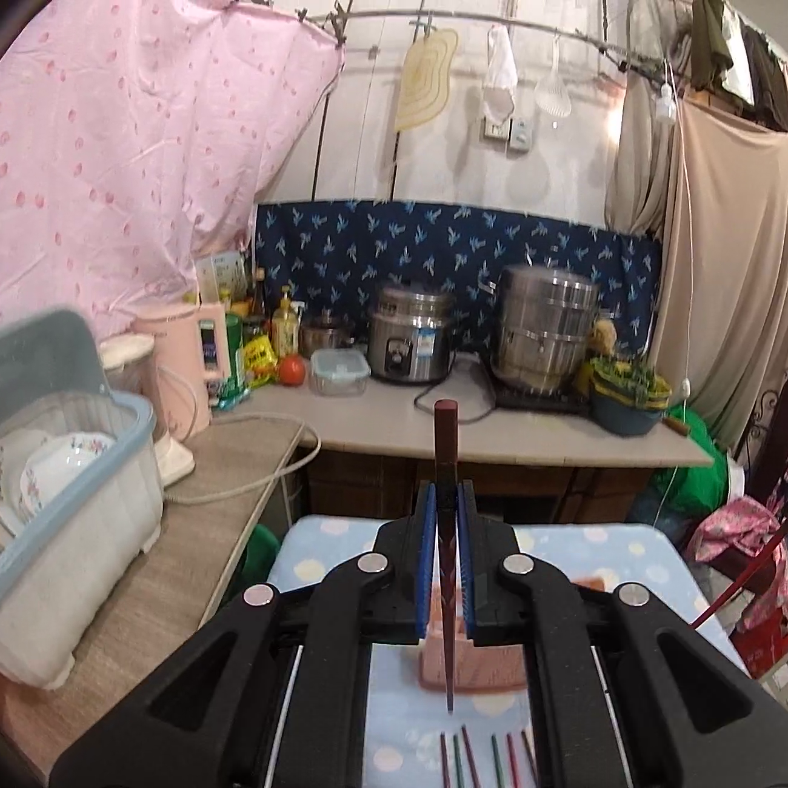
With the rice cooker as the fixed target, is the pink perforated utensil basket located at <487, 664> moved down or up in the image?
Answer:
Up
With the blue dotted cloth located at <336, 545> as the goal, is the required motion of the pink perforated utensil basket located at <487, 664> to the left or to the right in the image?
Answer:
Left
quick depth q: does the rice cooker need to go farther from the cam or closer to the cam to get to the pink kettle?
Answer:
Closer
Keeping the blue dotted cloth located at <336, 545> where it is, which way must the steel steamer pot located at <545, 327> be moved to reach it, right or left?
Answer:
Left
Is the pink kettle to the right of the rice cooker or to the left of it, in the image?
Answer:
Left
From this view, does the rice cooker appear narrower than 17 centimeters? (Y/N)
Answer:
N
